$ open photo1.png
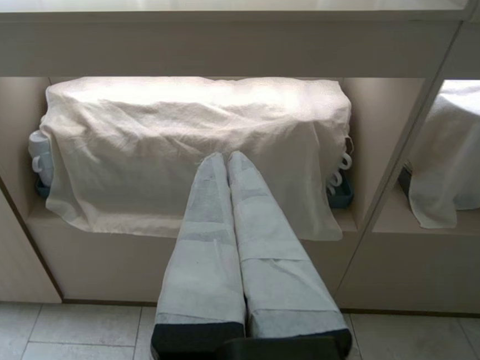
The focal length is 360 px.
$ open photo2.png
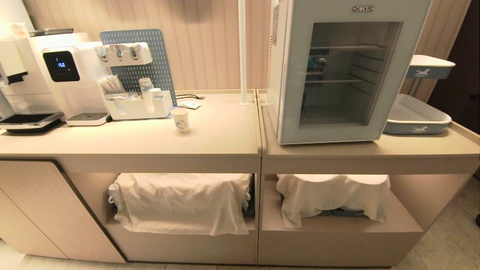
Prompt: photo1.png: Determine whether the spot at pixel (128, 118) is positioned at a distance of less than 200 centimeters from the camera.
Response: yes

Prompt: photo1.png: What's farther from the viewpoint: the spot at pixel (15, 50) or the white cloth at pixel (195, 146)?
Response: My answer is the white cloth at pixel (195, 146).

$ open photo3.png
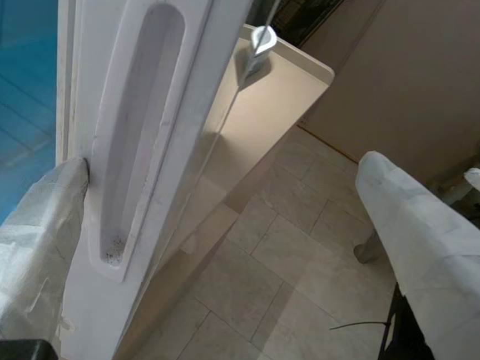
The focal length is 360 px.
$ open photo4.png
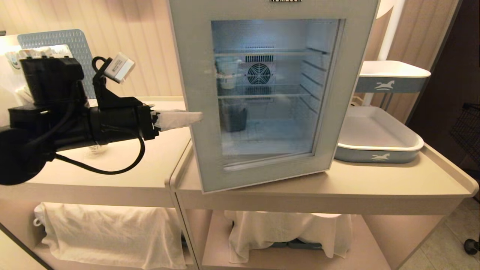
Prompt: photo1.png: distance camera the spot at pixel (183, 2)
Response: Depth: 54.3 centimeters.

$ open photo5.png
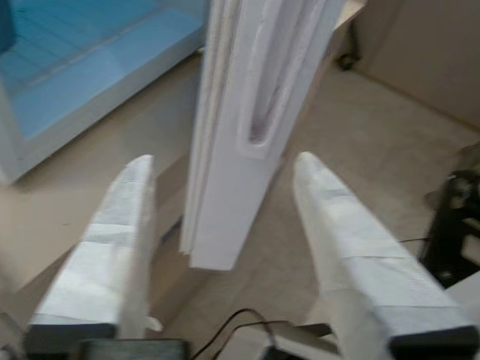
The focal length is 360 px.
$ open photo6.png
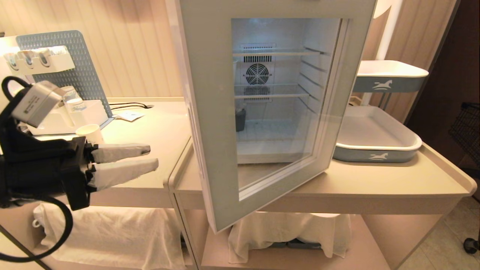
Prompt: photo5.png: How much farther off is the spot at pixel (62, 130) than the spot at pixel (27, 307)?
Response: Looks like 6.0 centimeters.

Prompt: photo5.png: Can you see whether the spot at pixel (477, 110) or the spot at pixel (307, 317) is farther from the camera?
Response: I'd go with the spot at pixel (477, 110).

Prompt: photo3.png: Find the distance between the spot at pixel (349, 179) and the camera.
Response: Somewhere near 224.0 centimeters.

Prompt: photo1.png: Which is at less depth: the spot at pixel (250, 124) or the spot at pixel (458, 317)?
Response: That's the spot at pixel (250, 124).

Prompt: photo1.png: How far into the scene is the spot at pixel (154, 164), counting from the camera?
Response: I'd say 84.4 centimeters.

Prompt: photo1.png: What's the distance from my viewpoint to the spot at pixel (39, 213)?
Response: Looks like 85.8 centimeters.

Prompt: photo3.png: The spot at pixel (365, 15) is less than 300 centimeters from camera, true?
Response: yes

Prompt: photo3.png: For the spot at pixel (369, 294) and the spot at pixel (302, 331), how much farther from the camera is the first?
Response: That's about 29.1 centimeters.

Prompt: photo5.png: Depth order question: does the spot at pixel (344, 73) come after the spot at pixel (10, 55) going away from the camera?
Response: yes

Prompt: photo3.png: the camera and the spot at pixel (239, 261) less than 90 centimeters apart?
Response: no

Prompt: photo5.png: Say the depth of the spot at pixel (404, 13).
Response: It's roughly 191.6 centimeters from the lens.

